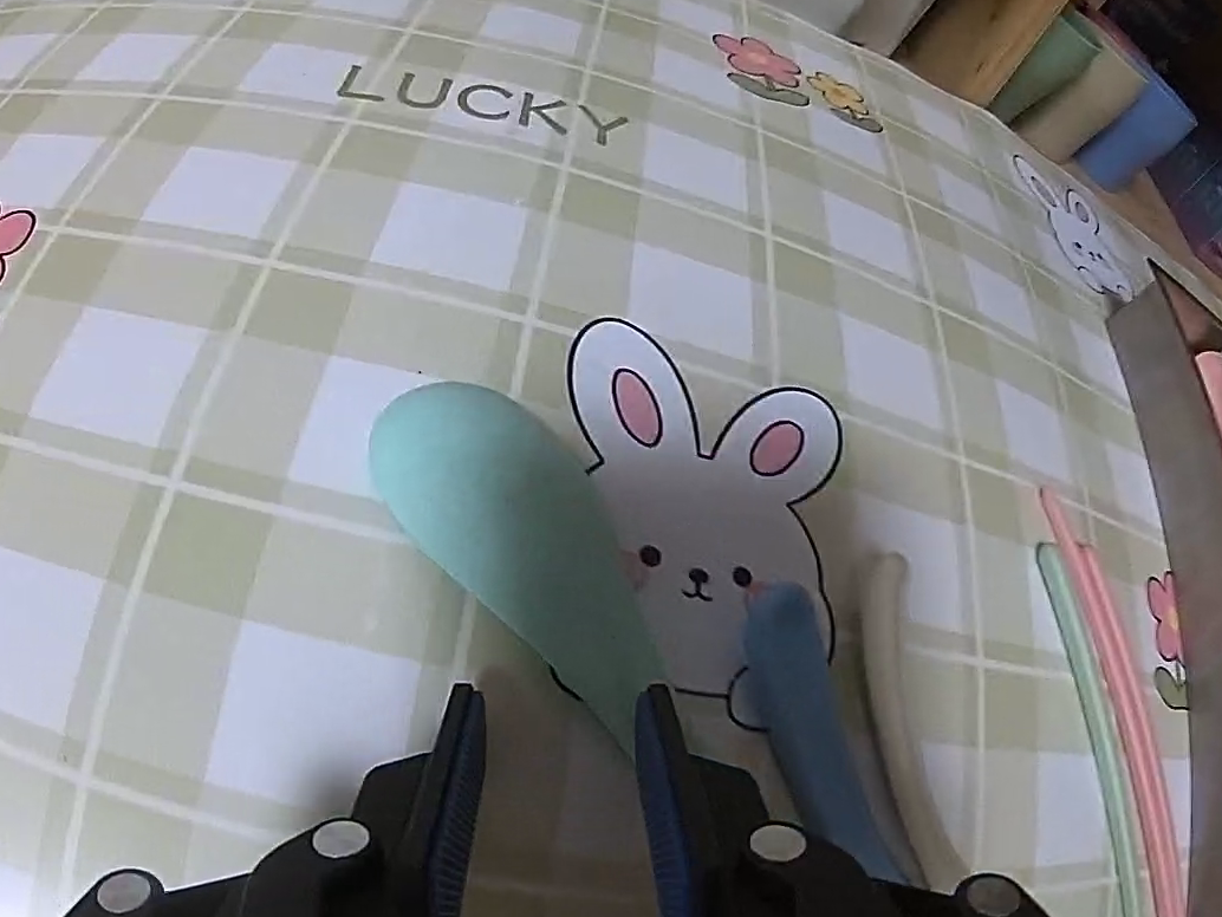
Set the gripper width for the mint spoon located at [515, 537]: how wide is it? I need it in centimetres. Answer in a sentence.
The width of the mint spoon located at [515, 537] is 3.3 centimetres.

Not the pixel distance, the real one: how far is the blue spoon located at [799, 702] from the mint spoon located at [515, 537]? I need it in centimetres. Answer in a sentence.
The distance of the blue spoon located at [799, 702] from the mint spoon located at [515, 537] is about 6.8 centimetres.

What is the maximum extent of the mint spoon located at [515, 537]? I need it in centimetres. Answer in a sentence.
Tip to tip, the mint spoon located at [515, 537] measures about 7.7 centimetres.

